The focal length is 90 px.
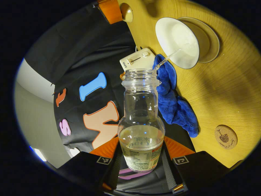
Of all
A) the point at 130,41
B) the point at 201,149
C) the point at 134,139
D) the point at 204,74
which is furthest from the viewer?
the point at 130,41

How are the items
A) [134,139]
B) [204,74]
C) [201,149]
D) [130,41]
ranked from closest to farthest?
[134,139] → [204,74] → [201,149] → [130,41]

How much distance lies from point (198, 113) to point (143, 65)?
27.5 cm

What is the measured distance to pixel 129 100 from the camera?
0.285 feet

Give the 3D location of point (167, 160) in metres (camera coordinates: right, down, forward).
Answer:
(0.035, 0.074, 0.062)

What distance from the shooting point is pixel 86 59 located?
0.50 meters

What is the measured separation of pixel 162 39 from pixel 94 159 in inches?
8.17

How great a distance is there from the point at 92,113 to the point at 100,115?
68 millimetres

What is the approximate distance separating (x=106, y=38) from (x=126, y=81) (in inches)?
23.53

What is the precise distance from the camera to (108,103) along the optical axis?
54.7 cm

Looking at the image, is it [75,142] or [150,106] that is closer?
[150,106]

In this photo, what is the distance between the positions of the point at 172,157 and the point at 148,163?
0.126 feet

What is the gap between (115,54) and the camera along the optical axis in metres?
0.51

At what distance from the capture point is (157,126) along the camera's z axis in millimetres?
84

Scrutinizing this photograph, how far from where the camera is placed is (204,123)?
182 millimetres

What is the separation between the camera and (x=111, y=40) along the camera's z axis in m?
0.46

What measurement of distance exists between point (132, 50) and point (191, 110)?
1.726 feet

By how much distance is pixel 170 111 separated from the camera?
0.27 metres

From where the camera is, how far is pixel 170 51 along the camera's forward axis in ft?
0.38

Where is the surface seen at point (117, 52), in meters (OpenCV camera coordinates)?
(-0.096, -0.343, 0.503)

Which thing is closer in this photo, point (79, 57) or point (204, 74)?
point (204, 74)

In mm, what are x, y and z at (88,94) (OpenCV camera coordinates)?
(-311, -30, 591)

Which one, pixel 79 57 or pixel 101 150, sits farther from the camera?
pixel 79 57
